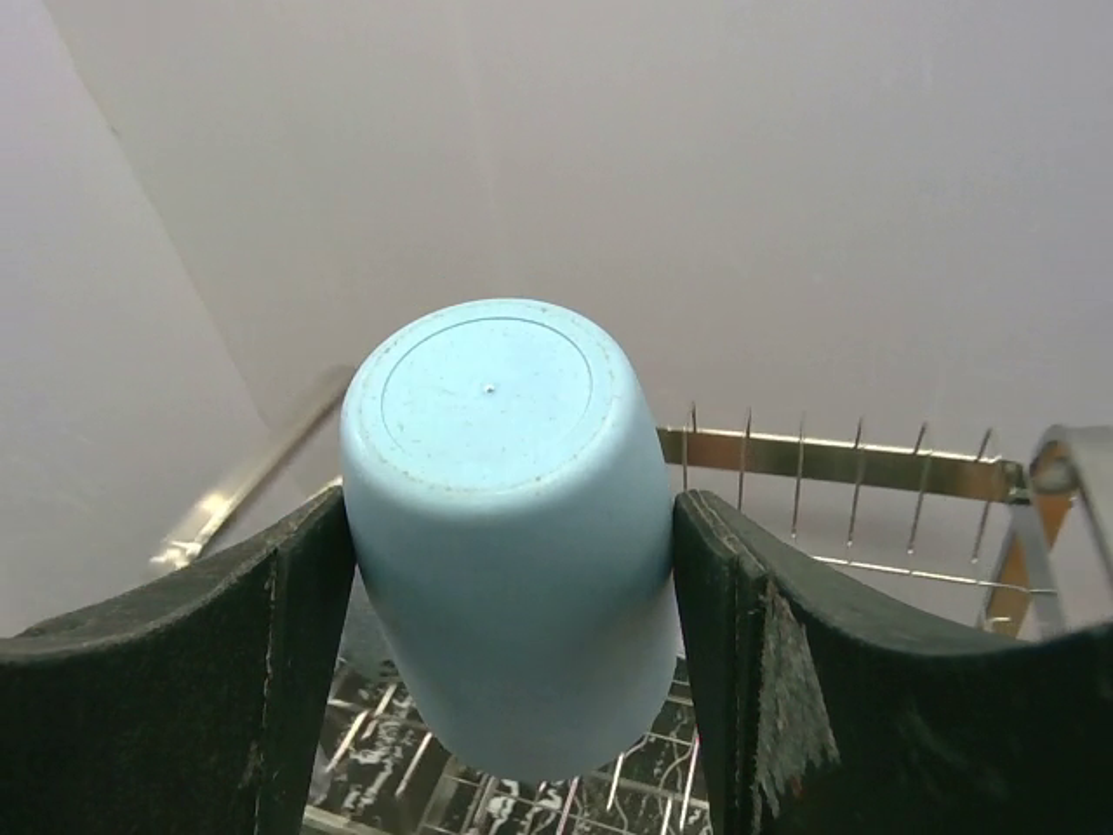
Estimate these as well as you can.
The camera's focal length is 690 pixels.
In the real world, the longest dimension of the light-blue plastic tumbler at (505, 524) is about 105 mm.
The real width of the light-blue plastic tumbler at (505, 524) is roughly 58 mm.
